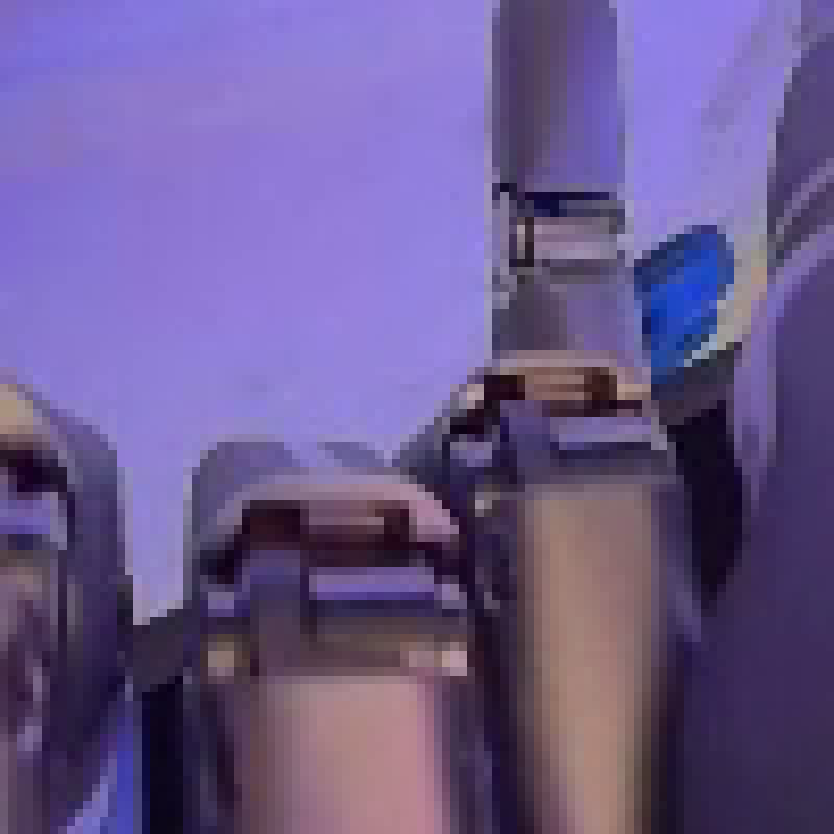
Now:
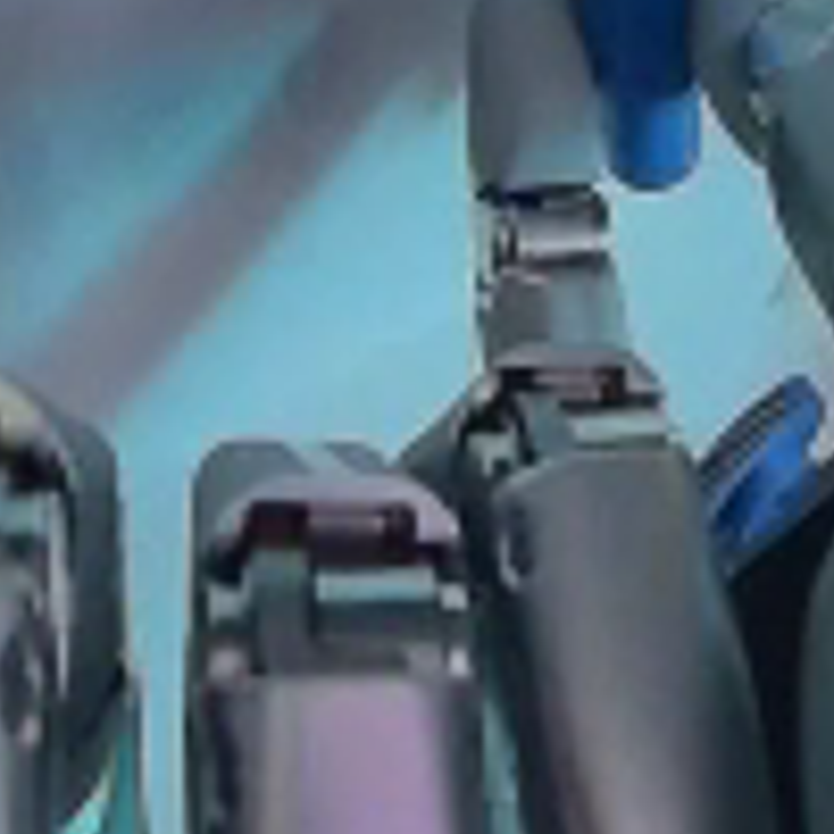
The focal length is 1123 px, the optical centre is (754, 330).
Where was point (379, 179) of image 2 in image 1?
out of view
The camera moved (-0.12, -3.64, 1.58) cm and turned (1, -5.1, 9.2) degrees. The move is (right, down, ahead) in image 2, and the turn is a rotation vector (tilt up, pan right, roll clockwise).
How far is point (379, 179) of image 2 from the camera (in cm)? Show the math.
Same point in image 1: out of view, so can't triangulate
Estimated depth ≈ 14.8 cm
